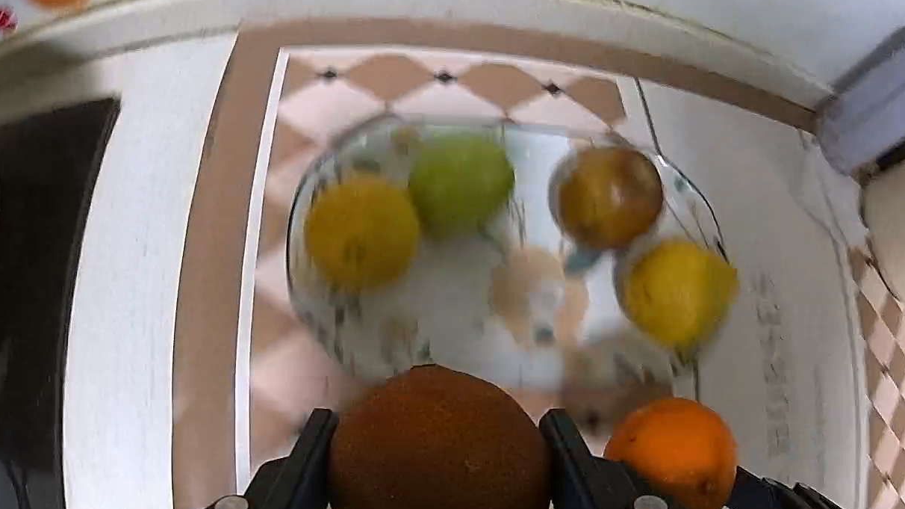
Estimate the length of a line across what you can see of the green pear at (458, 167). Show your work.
Physical size ≈ 5.5 cm
Edge pixels: (449, 130), (474, 231)
Size in pixels = √((474 − 449)² + (231 − 130)²) = 104 px
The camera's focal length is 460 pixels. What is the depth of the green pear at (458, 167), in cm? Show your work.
Depth = focal length × physical size ÷ size in pixels = 460 × 5.5 ÷ 104 = 24.3 cm
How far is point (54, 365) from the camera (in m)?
0.216
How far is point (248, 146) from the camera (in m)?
0.272
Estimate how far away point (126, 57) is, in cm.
28.2
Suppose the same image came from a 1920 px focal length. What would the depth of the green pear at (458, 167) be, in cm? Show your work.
Depth = focal length × physical size ÷ size in pixels = 1920 × 5.5 ÷ 104 = 101.5 cm
